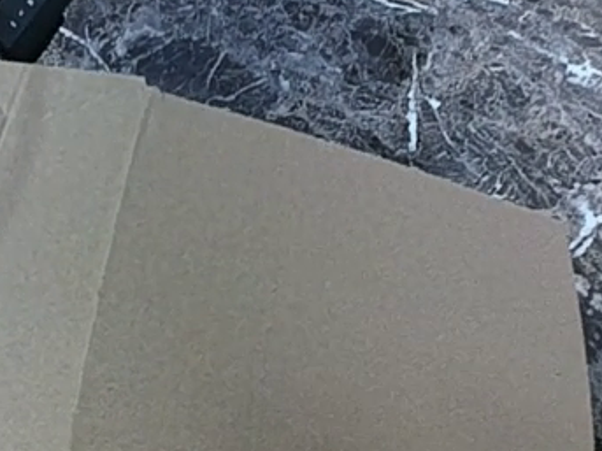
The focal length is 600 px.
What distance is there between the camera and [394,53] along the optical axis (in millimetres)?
398

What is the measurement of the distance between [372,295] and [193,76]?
0.898 ft

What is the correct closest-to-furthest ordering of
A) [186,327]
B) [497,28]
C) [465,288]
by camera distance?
[186,327] → [465,288] → [497,28]

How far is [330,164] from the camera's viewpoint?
20.7 centimetres

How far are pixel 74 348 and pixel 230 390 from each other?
42 millimetres

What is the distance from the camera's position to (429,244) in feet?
0.68

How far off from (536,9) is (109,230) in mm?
375

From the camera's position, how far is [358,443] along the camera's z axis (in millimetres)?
159

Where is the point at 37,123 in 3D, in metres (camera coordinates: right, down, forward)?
(-0.082, -0.032, 0.174)

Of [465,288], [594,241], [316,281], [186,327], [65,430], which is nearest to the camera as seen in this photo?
[65,430]

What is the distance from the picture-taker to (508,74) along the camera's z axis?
14.89 inches

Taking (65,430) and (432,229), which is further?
(432,229)

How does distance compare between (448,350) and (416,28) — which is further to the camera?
(416,28)

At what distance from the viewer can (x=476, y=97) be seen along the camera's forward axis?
370 millimetres

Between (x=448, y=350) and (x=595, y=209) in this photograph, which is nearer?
(x=448, y=350)

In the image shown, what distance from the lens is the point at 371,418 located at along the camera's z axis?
0.17 metres

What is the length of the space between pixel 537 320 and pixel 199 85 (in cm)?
28.2

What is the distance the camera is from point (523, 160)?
34.2 cm

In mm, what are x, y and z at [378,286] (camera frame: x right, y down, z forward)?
(24, 19, 189)

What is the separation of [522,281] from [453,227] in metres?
0.04

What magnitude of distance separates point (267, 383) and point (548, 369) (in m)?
0.11

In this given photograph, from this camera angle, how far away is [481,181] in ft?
1.10

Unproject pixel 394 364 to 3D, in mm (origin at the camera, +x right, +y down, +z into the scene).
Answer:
(28, 41, 177)
